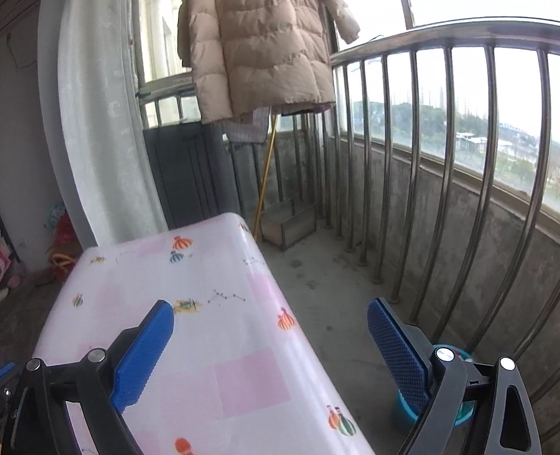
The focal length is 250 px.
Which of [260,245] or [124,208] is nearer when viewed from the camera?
[124,208]

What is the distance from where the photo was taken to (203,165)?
3.454ft

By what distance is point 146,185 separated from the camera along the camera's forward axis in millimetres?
968

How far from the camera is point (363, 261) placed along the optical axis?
120.8cm

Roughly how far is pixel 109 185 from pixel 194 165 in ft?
1.269

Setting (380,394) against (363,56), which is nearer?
(380,394)

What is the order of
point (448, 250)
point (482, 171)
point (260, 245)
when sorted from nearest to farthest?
1. point (482, 171)
2. point (448, 250)
3. point (260, 245)

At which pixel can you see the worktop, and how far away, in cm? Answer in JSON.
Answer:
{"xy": [224, 335], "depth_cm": 37.0}

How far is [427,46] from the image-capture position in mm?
475

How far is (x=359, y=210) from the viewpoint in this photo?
4.039 ft

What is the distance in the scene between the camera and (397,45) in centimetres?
57.4

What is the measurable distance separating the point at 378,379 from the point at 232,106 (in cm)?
107.1

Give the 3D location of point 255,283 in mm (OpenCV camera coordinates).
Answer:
(-47, 108, 481)

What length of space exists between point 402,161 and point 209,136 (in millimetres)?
811

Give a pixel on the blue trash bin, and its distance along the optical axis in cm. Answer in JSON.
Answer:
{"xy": [407, 412], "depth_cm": 41.6}

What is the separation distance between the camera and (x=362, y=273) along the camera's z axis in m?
1.161

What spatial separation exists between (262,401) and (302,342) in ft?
0.390

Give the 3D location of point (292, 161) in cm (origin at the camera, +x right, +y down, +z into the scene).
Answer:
(9.2, -47.3, 176.9)

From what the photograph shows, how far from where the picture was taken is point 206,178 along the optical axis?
1.079 metres
